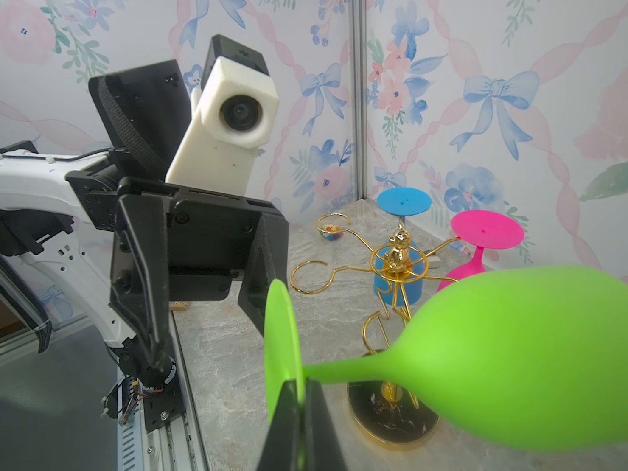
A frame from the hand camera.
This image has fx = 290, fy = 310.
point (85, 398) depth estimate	564 mm
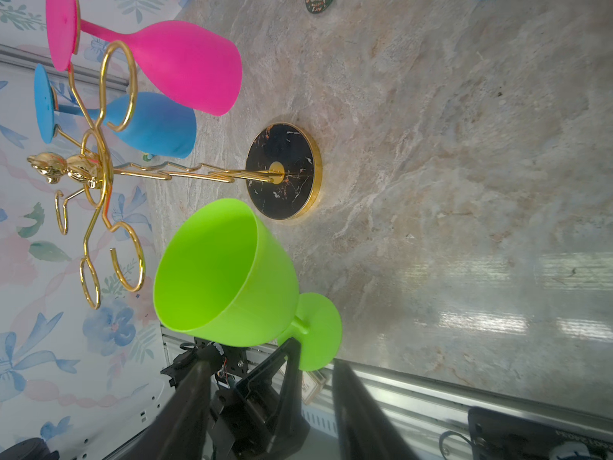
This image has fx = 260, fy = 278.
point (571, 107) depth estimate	278 mm
